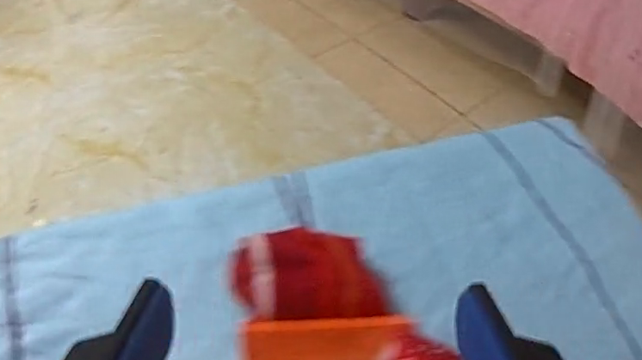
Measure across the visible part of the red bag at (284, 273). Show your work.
Physical size: about 8.0 cm
Opposite edges: (229, 275), (370, 270)
Apparent size = sqrt((370 - 229)^2 + (275 - 270)^2) = 141 px
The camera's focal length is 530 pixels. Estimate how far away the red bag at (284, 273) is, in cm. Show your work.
Distance = focal length * physical size / apparent size = 530 * 8.0 / 141 = 30.1 cm
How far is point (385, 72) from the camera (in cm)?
168.4
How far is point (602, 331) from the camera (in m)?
0.288
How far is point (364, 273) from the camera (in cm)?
29.7
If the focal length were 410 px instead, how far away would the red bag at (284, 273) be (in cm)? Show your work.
Distance = focal length * physical size / apparent size = 410 * 8.0 / 141 = 23.3 cm
